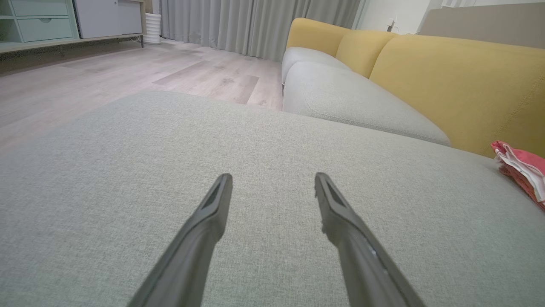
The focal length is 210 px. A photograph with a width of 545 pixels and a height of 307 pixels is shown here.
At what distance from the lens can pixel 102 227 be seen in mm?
182

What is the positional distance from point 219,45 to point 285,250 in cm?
388.7

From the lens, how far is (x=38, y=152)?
24.5cm

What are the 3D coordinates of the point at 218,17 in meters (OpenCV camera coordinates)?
(-0.837, -2.274, 3.193)

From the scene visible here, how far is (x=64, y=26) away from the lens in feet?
4.824

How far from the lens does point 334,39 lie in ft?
8.179

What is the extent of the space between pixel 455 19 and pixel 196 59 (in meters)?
2.421

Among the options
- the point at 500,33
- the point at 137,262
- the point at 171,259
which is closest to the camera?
the point at 171,259

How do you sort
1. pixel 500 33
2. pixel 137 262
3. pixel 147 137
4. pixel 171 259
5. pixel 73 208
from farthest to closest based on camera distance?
pixel 500 33
pixel 147 137
pixel 73 208
pixel 137 262
pixel 171 259

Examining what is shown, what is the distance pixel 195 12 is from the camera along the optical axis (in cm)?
315.8

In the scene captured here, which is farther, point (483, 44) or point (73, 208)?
point (483, 44)

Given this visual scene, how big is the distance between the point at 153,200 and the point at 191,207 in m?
0.040

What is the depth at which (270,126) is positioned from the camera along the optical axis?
38.6 cm

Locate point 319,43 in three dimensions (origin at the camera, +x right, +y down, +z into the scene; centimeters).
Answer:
(57.5, -148.0, 254.1)

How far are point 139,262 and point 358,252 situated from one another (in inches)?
7.02

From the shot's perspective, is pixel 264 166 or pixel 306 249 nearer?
pixel 306 249

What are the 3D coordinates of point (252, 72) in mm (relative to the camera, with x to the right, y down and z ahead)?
(-236, -1066, 2442)

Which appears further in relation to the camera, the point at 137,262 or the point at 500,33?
the point at 500,33

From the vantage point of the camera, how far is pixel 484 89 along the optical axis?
67.5 centimetres

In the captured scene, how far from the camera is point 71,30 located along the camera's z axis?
1526 mm

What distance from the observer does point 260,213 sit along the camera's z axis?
0.222 metres

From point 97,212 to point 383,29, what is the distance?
9.040ft

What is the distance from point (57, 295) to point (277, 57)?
382.5cm
